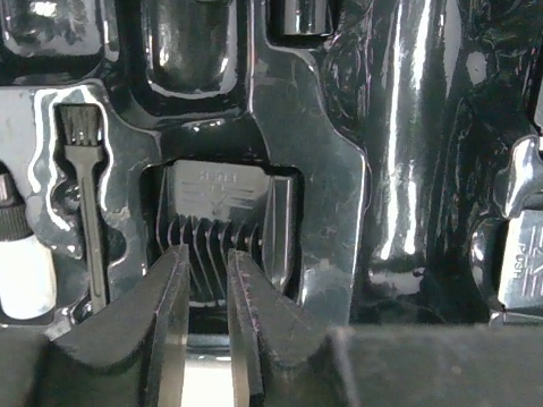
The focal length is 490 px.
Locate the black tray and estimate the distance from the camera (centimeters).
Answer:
[404, 109], 17.3 centimeters

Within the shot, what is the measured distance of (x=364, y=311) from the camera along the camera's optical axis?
0.18 meters

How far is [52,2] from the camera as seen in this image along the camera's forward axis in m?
0.17

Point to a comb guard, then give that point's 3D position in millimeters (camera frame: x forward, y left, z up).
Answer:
(221, 211), at (160, 17, -3)

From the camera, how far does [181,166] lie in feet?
0.51

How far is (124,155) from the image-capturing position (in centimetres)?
14.8

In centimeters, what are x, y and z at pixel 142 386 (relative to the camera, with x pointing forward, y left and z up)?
(6.3, 1.7, -2.4)

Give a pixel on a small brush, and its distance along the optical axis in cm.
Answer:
(86, 200), 15.3 cm

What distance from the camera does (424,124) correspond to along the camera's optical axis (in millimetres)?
176

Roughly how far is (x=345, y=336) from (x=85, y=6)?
17.2cm

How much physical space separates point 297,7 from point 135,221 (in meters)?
0.08

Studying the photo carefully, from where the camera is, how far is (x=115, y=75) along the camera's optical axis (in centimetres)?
14.8

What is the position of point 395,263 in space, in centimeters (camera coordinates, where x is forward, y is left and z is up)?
(19.2, -4.6, -2.3)

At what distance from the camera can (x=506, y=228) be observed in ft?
0.55

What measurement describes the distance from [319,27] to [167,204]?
0.07 metres

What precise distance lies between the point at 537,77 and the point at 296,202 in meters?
0.08

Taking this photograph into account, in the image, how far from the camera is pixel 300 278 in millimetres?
166

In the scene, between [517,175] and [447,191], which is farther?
[447,191]

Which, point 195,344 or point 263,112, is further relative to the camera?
point 195,344
